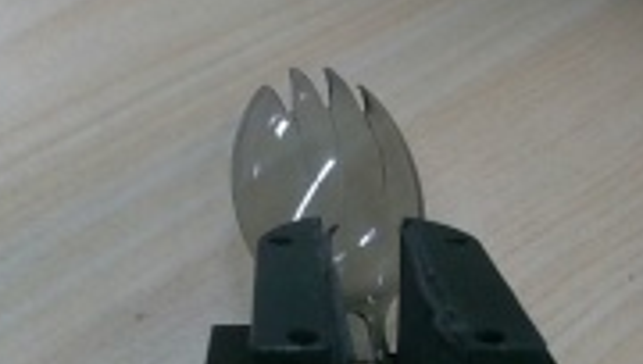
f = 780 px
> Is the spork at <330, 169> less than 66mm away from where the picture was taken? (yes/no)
No
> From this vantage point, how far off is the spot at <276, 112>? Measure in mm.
~138mm
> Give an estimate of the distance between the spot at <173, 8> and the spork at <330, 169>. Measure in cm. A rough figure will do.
~6cm
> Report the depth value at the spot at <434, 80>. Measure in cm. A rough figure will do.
~16cm
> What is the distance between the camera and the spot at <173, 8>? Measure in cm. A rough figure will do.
~17cm
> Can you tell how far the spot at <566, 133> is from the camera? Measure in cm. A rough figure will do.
~16cm
